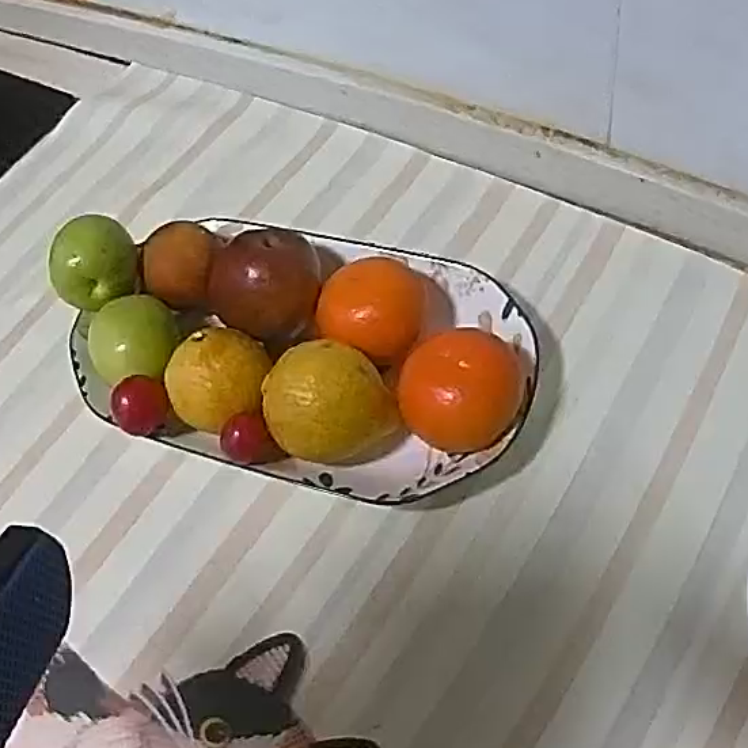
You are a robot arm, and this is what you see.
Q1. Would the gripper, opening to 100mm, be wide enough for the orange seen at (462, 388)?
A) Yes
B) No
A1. A) Yes

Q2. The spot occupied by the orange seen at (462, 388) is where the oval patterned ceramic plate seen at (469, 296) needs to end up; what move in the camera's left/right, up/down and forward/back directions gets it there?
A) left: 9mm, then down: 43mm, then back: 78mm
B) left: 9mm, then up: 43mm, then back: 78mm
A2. A) left: 9mm, then down: 43mm, then back: 78mm

